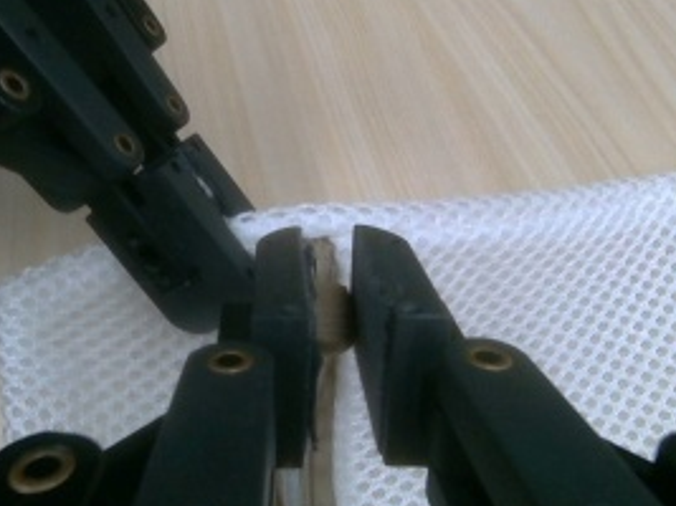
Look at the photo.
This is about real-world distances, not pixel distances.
Question: Distance between point <153, 294> and point <467, 196> please
Answer in a sentence.
Answer: The distance from point <153, 294> to point <467, 196> is 11.3 centimetres.

Question: Could you estimate how far point <39, 347> is from the camera? Answer in a sentence.
Answer: The camera depth at point <39, 347> is 13.0 centimetres.

Question: Is point <196, 259> nearer to the point the photo was taken from than point <229, 130>?
Answer: yes

Question: At what distance from the camera does point <153, 294> appear? Answer in a sentence.
Answer: Along the camera's viewing axis, point <153, 294> is 11.3 centimetres out.

Question: What's the distance from my viewpoint to point <322, 180>? Answer in a sentence.
Answer: The camera's distance to point <322, 180> comes out to 18.7 centimetres.

